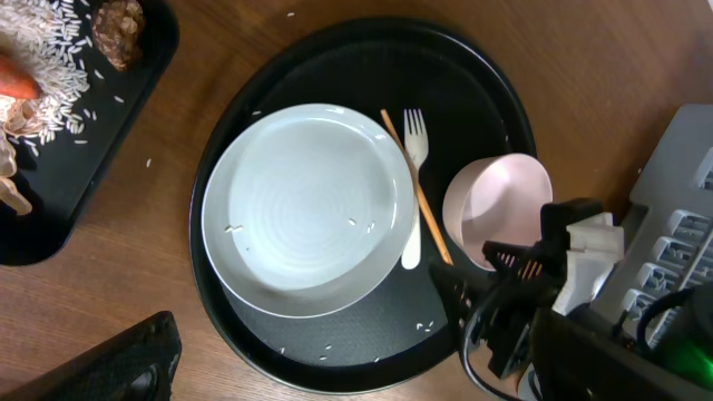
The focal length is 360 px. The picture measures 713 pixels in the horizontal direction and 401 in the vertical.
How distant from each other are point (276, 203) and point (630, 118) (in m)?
0.485

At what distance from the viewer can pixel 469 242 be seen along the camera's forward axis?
0.374m

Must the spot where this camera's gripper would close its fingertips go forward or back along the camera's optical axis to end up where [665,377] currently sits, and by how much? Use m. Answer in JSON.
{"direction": "back", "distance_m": 0.035}

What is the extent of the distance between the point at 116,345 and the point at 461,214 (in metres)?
0.322

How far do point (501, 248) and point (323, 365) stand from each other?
0.699 ft

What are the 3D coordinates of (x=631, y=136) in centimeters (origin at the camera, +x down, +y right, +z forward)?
(-9.0, 37.6, 49.5)

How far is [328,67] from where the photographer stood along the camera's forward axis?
0.993 ft

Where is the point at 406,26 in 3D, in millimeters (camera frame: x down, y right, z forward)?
(-151, 41, 310)

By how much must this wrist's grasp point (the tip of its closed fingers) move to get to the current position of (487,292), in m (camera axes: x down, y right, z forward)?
(0.034, 0.097, 0.174)

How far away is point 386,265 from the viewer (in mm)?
355

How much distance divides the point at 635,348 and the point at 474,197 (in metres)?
0.181

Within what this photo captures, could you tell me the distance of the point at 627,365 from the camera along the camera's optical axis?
6.4 centimetres

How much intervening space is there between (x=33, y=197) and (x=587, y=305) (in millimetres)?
398

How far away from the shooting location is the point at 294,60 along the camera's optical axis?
0.285 metres

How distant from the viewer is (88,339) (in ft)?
0.912

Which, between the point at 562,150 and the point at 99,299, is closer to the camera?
the point at 99,299

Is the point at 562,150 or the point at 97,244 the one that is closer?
the point at 97,244

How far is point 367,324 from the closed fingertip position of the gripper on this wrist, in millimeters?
302

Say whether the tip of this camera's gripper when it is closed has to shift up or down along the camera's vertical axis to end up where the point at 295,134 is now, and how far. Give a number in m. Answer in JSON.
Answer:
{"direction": "up", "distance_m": 0.090}

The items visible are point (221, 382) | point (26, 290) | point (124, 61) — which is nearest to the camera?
point (124, 61)

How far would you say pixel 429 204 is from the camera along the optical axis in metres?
0.376

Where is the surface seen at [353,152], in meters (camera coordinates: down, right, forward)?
(-0.044, -0.005, 0.327)

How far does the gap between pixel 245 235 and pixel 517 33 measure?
34.0 centimetres

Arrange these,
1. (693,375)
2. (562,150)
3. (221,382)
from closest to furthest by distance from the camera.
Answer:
(693,375) < (221,382) < (562,150)

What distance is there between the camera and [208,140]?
265 mm

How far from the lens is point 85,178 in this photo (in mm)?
251
